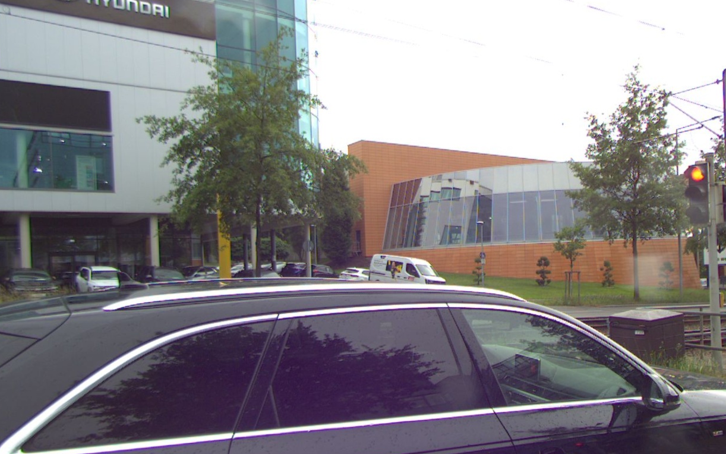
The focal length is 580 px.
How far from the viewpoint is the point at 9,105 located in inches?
1207

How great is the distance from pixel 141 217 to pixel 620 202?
1246 inches

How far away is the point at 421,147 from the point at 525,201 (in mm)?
14039

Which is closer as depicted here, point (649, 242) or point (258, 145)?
point (258, 145)

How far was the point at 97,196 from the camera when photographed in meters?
32.2

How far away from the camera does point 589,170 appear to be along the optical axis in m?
39.3

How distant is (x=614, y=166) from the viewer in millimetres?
34826

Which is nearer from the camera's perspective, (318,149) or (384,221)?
(318,149)

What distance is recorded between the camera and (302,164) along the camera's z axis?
25.1 metres

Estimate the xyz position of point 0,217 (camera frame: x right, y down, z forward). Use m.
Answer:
(-22.17, -0.45, 38.28)

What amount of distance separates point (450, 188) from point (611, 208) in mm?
22671

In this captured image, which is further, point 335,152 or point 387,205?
point 387,205

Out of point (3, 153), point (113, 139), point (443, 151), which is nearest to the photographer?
point (3, 153)

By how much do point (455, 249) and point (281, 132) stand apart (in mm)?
33923

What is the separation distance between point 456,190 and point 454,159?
48.5ft

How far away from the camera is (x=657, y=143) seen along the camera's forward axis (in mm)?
36452

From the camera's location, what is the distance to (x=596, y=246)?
5132 cm

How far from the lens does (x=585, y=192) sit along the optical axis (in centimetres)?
3426

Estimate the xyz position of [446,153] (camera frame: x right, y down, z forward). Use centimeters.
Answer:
(1011, -840, 7015)

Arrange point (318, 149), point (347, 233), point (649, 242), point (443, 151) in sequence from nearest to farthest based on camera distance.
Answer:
point (318, 149) → point (649, 242) → point (347, 233) → point (443, 151)

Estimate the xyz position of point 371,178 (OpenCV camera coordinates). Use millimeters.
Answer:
(1019, -5032, 64416)

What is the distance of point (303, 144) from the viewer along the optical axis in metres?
25.5

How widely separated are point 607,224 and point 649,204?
12.0 feet
